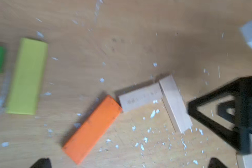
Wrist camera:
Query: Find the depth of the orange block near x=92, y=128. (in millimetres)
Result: 237
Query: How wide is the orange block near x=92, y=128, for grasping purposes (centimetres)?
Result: 3
